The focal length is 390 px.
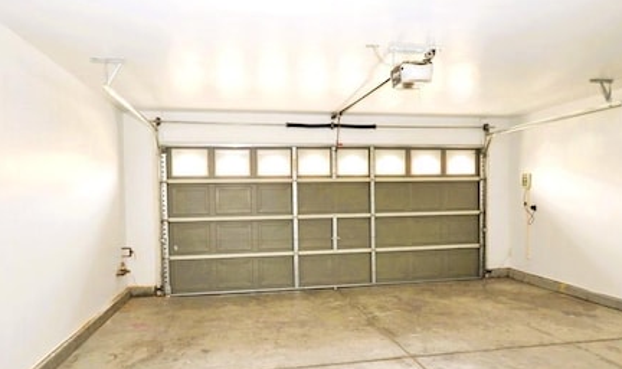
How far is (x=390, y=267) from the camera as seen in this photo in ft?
18.9

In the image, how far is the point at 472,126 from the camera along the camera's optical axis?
594cm

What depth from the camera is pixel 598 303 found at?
456 cm

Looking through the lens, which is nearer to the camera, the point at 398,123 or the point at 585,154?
the point at 585,154

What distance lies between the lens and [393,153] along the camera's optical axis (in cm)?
580

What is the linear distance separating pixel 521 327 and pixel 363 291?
2049mm

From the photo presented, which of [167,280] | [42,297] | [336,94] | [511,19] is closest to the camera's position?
[511,19]

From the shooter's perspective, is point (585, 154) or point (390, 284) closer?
point (585, 154)

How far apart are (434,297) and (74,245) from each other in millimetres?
4082

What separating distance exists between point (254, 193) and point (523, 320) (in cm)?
355

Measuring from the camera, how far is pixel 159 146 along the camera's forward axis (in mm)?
5242

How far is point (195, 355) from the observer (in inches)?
132

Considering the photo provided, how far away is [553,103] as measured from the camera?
16.4 feet

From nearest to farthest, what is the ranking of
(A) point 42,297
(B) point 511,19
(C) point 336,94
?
(B) point 511,19, (A) point 42,297, (C) point 336,94

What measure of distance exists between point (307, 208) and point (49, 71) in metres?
3.40

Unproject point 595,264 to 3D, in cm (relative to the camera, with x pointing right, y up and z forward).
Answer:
(339, -95, 460)

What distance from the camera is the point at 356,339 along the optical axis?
3.64 meters

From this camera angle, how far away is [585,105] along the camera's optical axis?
15.6ft

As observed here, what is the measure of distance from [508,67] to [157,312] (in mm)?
4496

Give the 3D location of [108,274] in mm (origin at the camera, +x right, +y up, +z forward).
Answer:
(-2271, -1010, 4481)

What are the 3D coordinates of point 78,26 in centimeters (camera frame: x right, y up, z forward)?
(-148, 101, 251)

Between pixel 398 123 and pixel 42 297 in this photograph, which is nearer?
pixel 42 297

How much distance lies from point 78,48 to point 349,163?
3.67 metres
